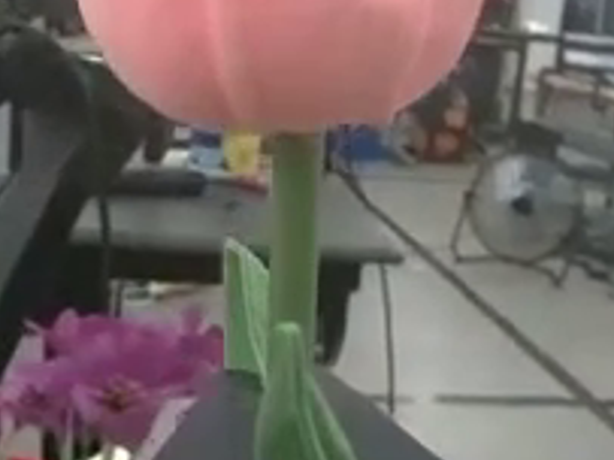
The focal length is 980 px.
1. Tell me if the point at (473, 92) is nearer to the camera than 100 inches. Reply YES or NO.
NO.
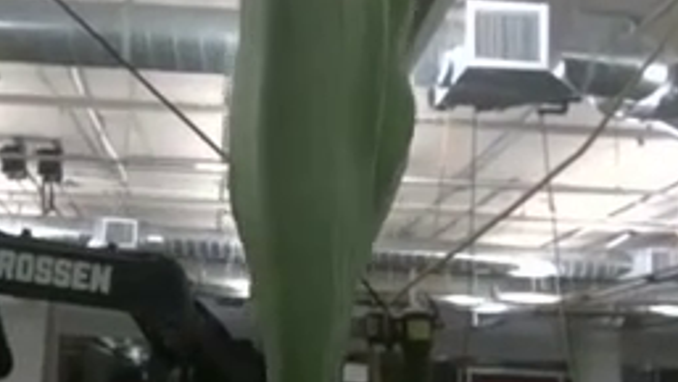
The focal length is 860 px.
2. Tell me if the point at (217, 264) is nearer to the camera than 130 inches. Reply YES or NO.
NO.
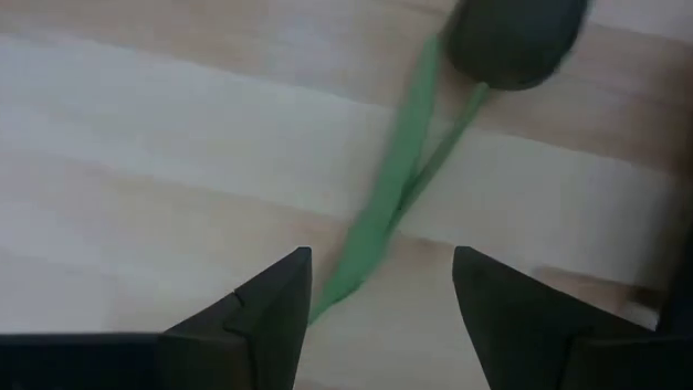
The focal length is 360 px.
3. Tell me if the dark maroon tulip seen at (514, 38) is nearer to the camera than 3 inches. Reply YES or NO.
NO.
